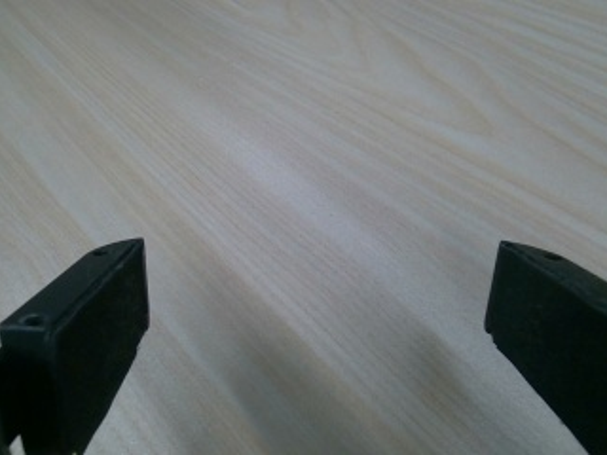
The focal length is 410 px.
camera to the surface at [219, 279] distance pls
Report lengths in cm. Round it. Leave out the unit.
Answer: 13
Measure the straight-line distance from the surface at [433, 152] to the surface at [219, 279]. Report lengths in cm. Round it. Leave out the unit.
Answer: 9
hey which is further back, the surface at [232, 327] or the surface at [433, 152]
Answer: surface at [433, 152]
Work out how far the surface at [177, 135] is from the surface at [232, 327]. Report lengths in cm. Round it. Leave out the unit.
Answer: 8
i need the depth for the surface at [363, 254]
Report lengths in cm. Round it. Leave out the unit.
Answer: 14
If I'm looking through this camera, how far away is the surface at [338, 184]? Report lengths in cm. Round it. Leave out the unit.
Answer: 15
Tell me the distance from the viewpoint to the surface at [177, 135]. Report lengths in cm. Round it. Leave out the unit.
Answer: 16
